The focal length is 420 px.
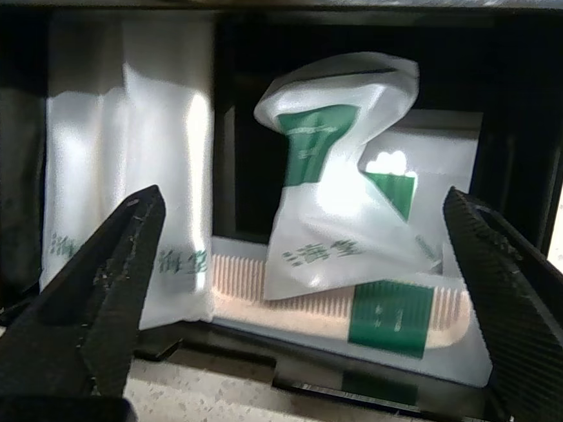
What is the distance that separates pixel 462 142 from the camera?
0.157 meters

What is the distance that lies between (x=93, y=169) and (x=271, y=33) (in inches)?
3.70

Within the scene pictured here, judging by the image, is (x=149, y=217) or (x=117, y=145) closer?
(x=149, y=217)

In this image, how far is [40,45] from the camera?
0.175 m

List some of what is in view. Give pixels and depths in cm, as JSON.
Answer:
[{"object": "taller white packet", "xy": [128, 148], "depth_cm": 16.6}, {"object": "crumpled small pouch", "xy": [335, 199], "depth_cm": 15.0}, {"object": "comb", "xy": [360, 308], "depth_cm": 15.3}]

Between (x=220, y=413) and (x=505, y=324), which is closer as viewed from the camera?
(x=505, y=324)

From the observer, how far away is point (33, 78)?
174 millimetres

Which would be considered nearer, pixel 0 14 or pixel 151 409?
pixel 0 14

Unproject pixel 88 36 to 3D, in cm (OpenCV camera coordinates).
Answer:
(-8.0, -7.2, 17.2)

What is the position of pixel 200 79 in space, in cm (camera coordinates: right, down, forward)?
(-3.2, -5.0, 16.2)

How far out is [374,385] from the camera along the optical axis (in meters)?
0.145

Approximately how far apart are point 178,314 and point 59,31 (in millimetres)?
129

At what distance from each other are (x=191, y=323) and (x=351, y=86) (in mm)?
114

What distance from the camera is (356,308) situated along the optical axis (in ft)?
0.505

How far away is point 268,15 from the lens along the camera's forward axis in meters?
0.127

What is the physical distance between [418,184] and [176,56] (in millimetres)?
103

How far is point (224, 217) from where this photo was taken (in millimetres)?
181

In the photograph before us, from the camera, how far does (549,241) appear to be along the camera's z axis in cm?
12.9
